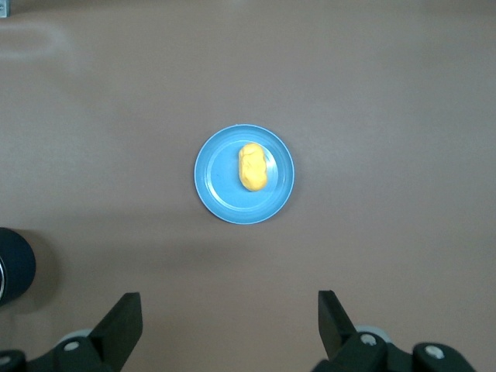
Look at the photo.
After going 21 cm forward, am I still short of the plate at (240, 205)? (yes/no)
yes
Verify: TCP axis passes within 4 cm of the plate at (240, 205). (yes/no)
yes
